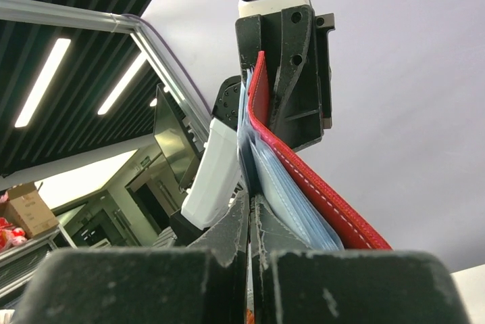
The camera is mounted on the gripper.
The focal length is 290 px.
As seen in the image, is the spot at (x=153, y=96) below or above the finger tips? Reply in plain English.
The spot at (x=153, y=96) appears above the finger tips in the image.
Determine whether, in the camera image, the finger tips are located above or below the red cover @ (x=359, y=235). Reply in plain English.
The finger tips appear above the red cover @ (x=359, y=235) in the camera image.
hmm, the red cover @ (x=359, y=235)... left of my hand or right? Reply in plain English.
Confirmed: right.
